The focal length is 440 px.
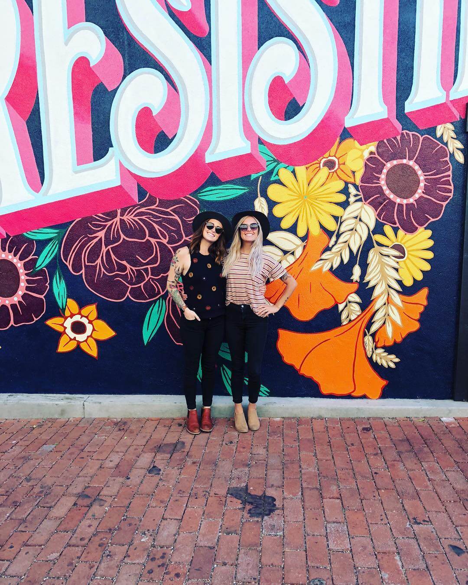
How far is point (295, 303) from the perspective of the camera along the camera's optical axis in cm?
445

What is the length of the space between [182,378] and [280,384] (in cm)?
102

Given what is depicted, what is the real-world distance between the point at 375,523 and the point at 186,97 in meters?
3.93

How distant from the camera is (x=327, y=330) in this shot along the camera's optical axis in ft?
14.6

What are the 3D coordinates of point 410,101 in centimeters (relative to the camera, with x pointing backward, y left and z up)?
(-416, -167, 181)

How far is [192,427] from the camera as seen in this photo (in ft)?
13.5

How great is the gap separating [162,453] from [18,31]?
4252 millimetres

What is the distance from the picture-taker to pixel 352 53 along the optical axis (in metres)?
4.12

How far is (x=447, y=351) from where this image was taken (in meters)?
4.44

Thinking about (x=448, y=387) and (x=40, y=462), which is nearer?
(x=40, y=462)

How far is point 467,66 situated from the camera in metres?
4.09

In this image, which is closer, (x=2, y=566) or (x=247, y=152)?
(x=2, y=566)

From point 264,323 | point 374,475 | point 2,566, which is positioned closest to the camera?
point 2,566

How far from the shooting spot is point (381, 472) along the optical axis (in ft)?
11.4

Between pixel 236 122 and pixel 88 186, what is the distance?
1.61 m

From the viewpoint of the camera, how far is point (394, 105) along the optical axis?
4180 mm

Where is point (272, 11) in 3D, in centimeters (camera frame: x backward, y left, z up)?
(-412, -36, 264)

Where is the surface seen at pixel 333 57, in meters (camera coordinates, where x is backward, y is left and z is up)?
(-4.14, -0.93, 2.22)

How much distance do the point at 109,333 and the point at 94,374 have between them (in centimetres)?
49

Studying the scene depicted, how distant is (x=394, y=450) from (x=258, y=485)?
1.29m

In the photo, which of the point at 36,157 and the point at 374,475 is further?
the point at 36,157

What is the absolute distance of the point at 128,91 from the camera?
4277mm

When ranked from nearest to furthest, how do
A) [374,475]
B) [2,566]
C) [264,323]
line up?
[2,566], [374,475], [264,323]
